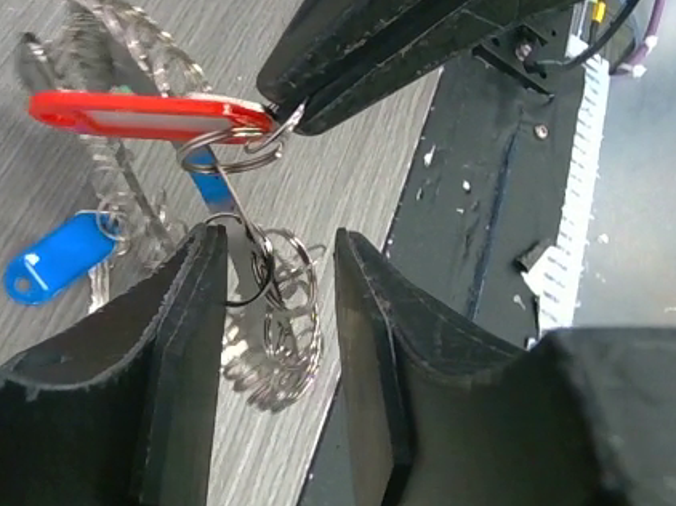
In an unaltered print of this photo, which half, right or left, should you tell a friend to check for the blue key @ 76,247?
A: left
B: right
A: left
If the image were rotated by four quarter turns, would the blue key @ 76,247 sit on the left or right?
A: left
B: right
A: left
